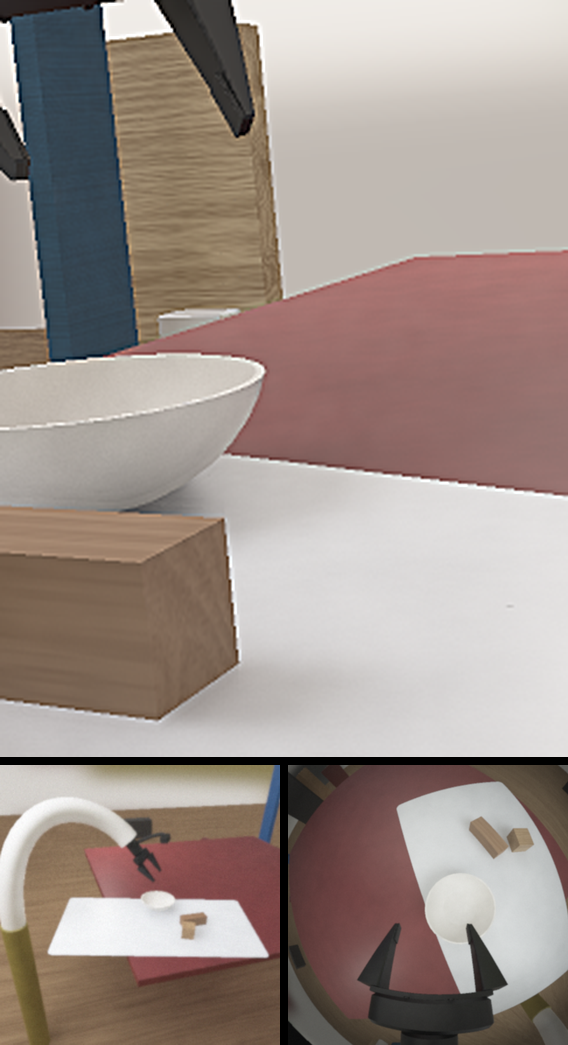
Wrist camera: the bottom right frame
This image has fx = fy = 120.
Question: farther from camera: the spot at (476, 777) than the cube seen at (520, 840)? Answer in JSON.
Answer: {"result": true}

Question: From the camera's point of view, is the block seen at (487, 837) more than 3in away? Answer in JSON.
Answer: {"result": true}

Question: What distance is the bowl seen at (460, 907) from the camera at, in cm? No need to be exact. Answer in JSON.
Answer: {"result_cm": 25}

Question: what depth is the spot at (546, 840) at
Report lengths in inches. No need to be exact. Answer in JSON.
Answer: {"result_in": 8}

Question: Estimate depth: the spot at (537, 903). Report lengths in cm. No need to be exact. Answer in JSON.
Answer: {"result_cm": 22}

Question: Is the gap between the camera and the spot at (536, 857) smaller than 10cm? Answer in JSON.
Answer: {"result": false}

